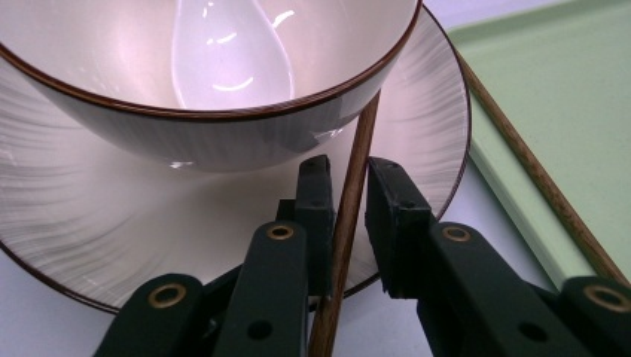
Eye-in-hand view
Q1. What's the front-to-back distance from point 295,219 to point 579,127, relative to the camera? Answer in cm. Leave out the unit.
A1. 9.3

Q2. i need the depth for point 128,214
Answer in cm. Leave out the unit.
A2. 12.1

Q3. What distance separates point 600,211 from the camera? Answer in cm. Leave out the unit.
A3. 14.8

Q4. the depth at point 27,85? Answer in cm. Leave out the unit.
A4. 12.0

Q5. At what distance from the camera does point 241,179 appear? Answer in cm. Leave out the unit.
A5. 13.5

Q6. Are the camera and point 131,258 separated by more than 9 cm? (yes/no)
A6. Yes.

